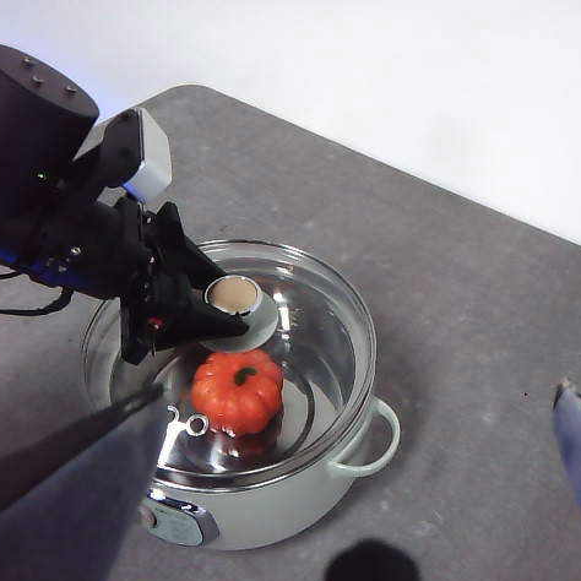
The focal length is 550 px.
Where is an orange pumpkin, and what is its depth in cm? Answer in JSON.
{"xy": [237, 390], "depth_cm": 47.2}
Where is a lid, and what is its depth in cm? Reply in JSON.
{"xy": [316, 319], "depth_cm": 54.1}
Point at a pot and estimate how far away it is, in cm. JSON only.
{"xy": [267, 504], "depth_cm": 41.4}
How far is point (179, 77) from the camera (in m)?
1.045
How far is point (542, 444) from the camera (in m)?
0.582
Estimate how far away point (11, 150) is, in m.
0.294
